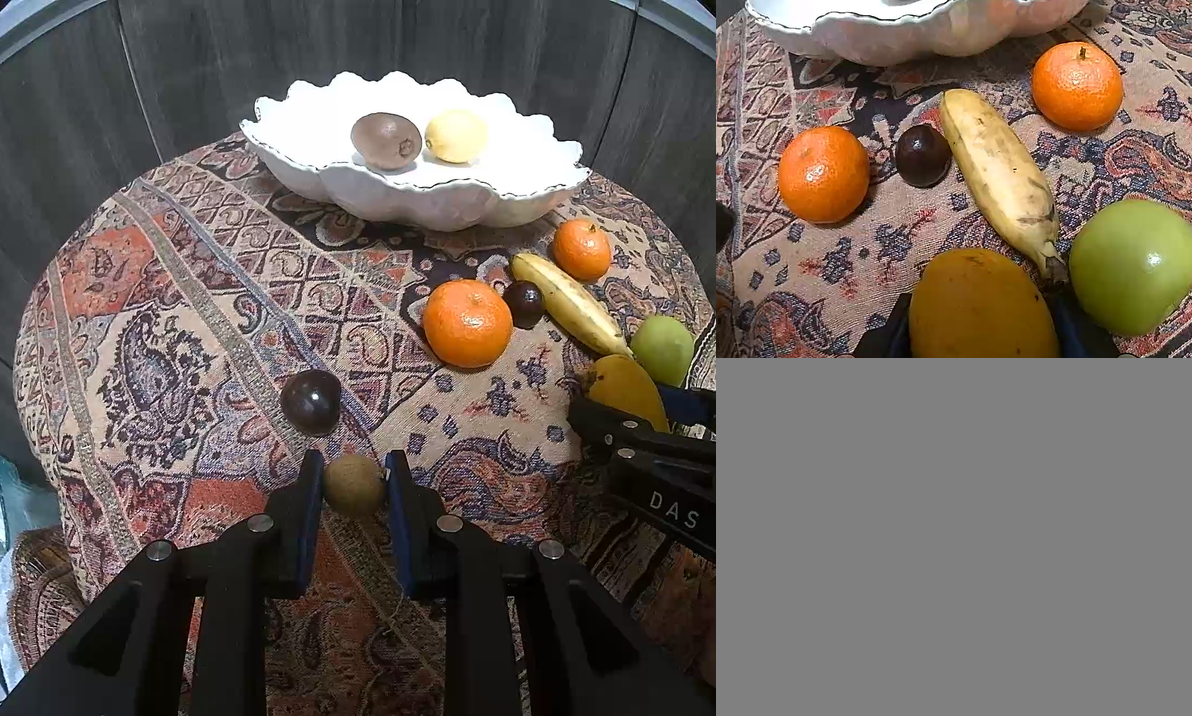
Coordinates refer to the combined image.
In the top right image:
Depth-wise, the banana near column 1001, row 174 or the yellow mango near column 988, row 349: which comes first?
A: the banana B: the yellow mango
B
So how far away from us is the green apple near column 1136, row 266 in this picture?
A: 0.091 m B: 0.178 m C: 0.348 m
A
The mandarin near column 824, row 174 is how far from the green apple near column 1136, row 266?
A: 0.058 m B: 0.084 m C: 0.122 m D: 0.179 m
C
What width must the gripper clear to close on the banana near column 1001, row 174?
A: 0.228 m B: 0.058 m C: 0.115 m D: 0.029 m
D
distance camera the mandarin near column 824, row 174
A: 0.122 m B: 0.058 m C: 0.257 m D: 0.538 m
A
